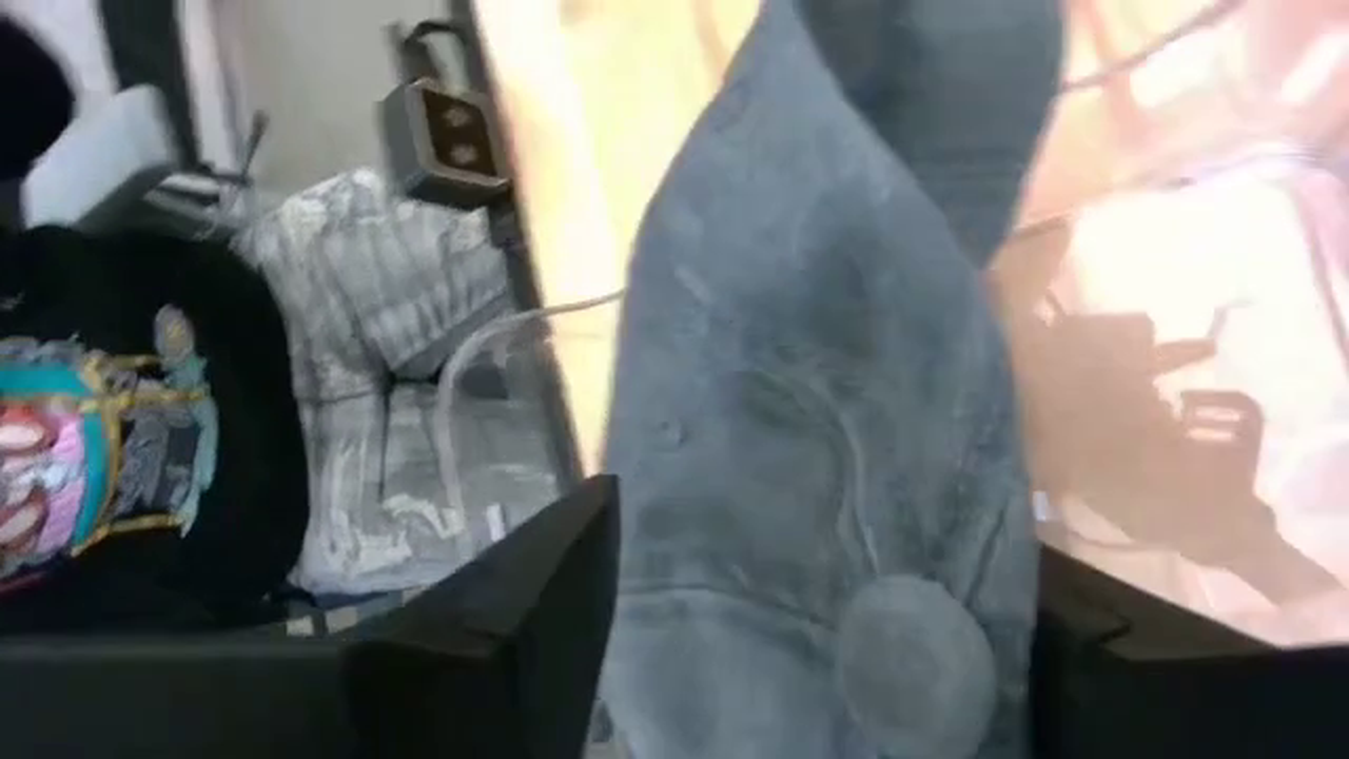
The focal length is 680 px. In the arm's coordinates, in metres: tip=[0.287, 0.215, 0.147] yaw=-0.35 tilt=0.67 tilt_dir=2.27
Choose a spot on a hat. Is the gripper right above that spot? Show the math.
Hat: pixel (825, 422)
Spot straight below the gripper: (743, 498)
Error right in the image ≈ 0.015 m
Error up in the image ≈ 0.014 m
Image right, in the arm's axes = (cos(yaw), sin(yaw)) = (cos(-0.35), sin(-0.35)) = (0.939, -0.343)
Image up, in the arm's axes = (-sin(yaw), cos(yaw)) = (0.343, 0.939)
Move = error right * image right + error up * image up = 0.015 * (0.939, -0.343) + 0.014 * (0.343, 0.939) = (0.019, 0.008) m
Goal = tip + move = (0.287, 0.215) + (0.019, 0.008) = (0.306, 0.223) m
Distance to move = sqrt(0.019^2 + 0.008^2) = 0.021 m
Lined up (within 0.02 m)? 0.021 >= 0.02, so no
